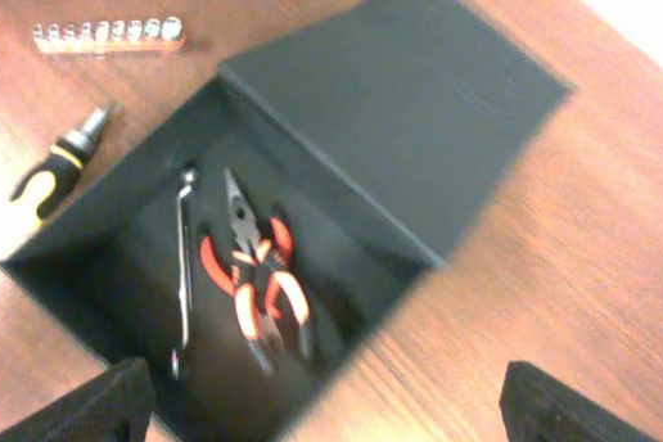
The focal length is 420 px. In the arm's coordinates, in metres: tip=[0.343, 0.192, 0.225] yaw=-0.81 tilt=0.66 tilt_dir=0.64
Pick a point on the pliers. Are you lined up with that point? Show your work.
Pliers: at (262, 276)
Spot straight below the gripper: (300, 341)
Gap right in the image ≈ -0.029 m
Gap up in the image ≈ 0.047 m
Image right, in the arm's axes = (cos(yaw), sin(yaw)) = (cos(-0.81), sin(-0.81)) = (0.689, -0.724)
Image up, in the arm's axes = (-sin(yaw), cos(yaw)) = (0.724, 0.689)
Move = gap right · image right + gap up · image up = -0.029 · (0.689, -0.724) + 0.047 · (0.724, 0.689) = (0.014, 0.053) m
Goal = tip + move = (0.343, 0.192) + (0.014, 0.053) = (0.357, 0.245) m
Distance to move = √(0.014² + 0.053²) = 0.055 m
Lined up (within 0.02 m)? 0.055 ≥ 0.02, so no
